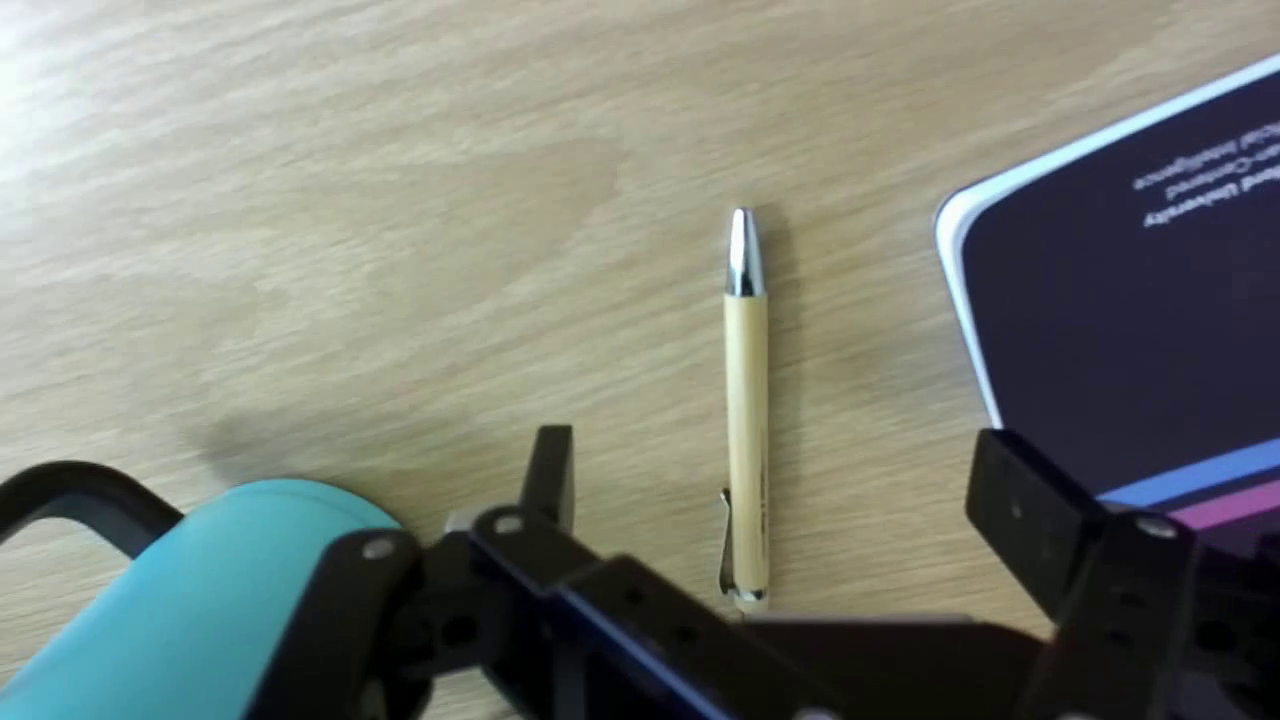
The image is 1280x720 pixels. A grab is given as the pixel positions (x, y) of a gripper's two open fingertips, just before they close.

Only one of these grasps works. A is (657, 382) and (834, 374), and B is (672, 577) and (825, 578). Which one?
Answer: A

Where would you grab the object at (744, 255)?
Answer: [[683, 423], [809, 426]]

